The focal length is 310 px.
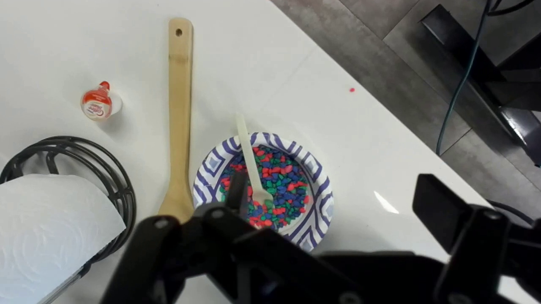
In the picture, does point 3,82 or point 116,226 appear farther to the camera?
point 3,82

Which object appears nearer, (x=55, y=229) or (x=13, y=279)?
(x=13, y=279)

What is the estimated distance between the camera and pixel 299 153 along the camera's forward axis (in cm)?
30.9

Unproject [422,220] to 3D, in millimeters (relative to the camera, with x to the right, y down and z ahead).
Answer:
(73, 33, 152)

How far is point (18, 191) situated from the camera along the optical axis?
29.3cm

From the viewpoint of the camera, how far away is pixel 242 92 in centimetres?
34.1

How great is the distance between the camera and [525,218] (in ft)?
3.759

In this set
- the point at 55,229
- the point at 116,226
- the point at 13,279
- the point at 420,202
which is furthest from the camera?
the point at 116,226

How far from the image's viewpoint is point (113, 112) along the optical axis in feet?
1.157

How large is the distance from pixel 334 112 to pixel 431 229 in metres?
0.203

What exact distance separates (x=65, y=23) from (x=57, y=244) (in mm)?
248

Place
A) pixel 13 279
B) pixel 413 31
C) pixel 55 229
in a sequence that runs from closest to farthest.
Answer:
pixel 13 279, pixel 55 229, pixel 413 31

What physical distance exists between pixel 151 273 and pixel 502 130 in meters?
1.329

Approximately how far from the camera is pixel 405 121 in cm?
114.4

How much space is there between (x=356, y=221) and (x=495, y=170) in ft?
3.493

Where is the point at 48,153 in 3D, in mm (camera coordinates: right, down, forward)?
(-255, 1, 353)

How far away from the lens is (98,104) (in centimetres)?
33.8

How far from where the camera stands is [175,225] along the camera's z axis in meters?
0.108

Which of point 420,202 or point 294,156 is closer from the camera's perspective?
point 420,202

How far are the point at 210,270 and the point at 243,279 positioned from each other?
0.081ft

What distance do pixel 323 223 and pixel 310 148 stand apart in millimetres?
81

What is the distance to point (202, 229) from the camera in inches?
4.44

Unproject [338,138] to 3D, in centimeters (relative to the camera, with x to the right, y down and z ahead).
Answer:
(7.1, -1.5, 33.6)
